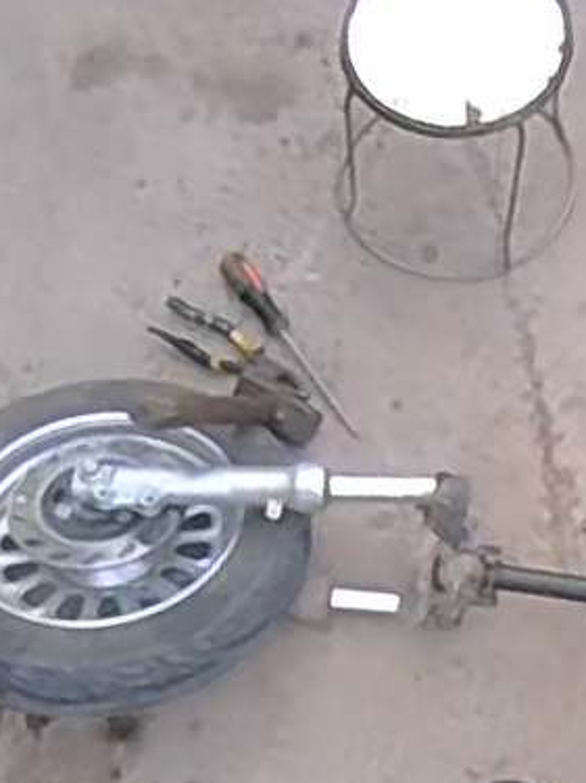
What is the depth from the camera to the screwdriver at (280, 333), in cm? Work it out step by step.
Edges: (220, 262), (358, 433)
Real size across the view ≈ 23.1 cm
Size in the image = sqrt((358 - 220)^2 + (433 - 262)^2) = 220 px
Focal length ≈ 1340 px
Distance = focal length * real size / size in the image = 1340 * 23.1 / 220 = 140.7 cm
